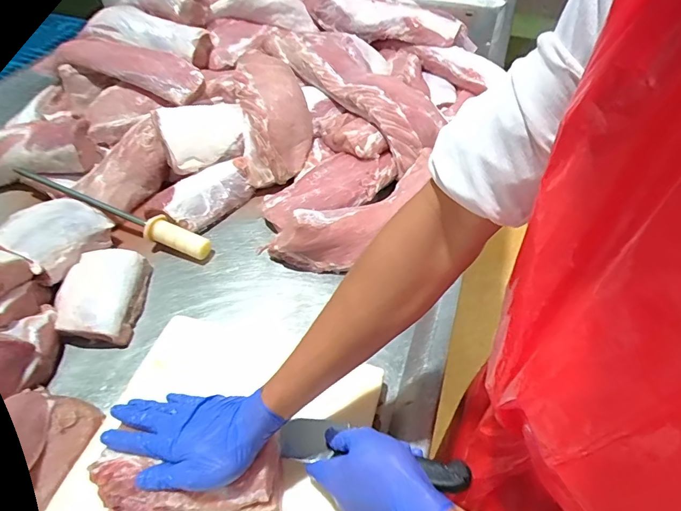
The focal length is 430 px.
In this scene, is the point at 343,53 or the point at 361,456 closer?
the point at 361,456

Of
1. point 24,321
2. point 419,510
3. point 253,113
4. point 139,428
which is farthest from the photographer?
point 253,113

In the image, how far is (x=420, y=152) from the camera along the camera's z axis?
2.545 feet

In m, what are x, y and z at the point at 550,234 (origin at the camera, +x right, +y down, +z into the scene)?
(0.120, -0.012, 0.243)

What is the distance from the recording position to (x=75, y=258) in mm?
641

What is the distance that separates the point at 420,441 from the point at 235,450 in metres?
0.217

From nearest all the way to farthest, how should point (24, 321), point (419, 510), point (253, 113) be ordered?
point (419, 510), point (24, 321), point (253, 113)

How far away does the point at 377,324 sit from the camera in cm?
36.7

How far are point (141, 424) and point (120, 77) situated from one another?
70.4cm

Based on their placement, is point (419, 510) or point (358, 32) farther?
point (358, 32)

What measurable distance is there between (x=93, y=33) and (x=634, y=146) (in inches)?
43.18

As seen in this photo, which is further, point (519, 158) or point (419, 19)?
point (419, 19)

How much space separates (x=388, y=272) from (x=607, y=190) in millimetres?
177

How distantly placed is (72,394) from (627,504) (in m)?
0.595

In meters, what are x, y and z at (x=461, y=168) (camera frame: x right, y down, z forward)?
(0.085, -0.061, 0.299)

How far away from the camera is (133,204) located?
0.770 m

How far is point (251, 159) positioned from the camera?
0.780m

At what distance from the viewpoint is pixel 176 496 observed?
0.401m

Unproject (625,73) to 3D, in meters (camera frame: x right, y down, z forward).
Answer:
(0.124, -0.079, 0.185)

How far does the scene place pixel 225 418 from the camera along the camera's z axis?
41.0 centimetres

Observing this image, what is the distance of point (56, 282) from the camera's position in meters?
0.637

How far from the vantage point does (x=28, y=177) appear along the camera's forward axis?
78.5cm

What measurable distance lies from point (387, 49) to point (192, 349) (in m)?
0.814
